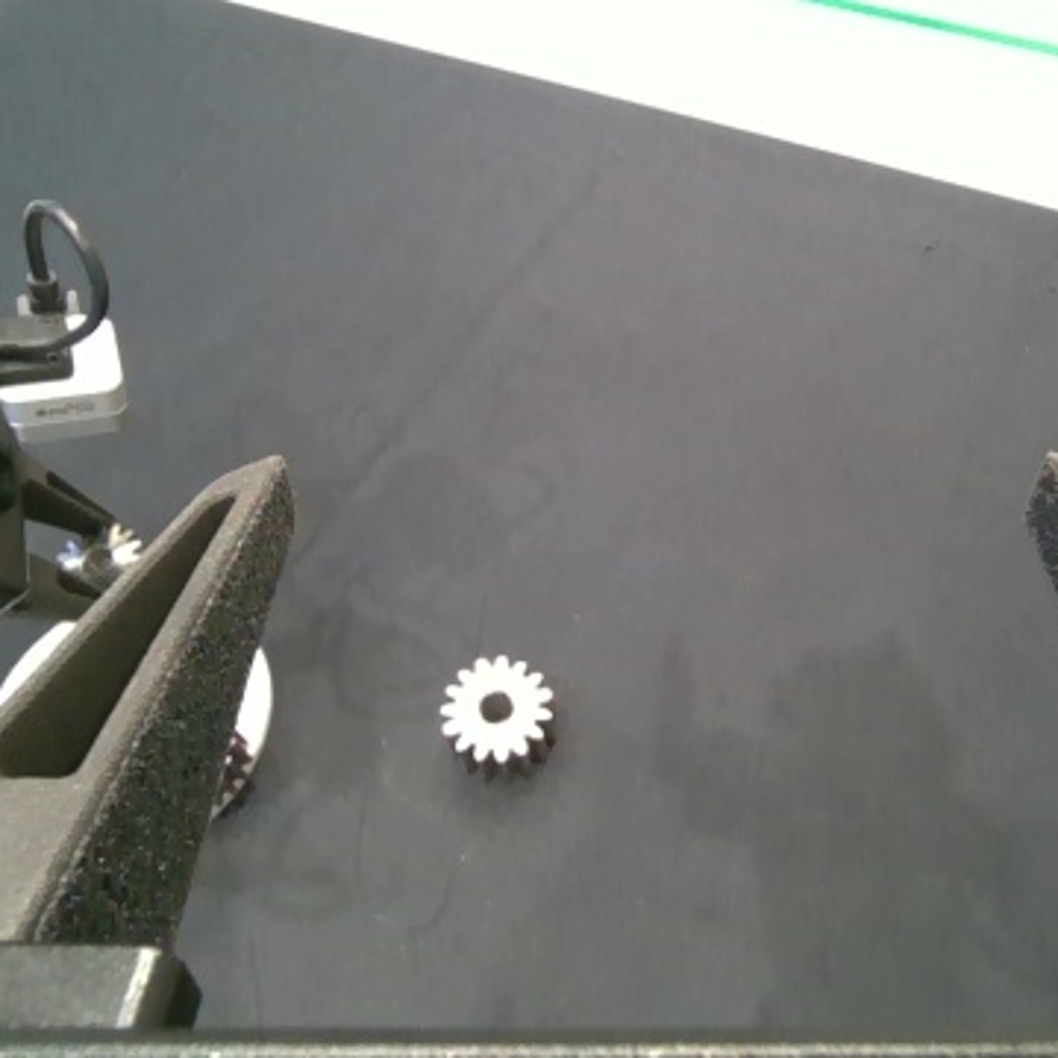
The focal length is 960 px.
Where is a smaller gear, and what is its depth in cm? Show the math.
Position in the image: (498, 718)
Endpoints: (444, 723), (551, 710)
Span in the image = √((551 − 444)² + (723 − 710)²) = 108 px
Physical span ≈ 5.0 cm
Distance = focal length × physical span ÷ span in the image = 960 × 5.0 ÷ 108 = 44.4 cm
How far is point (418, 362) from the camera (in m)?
0.593
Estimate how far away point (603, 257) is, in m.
0.636
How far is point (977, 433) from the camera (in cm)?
54.3
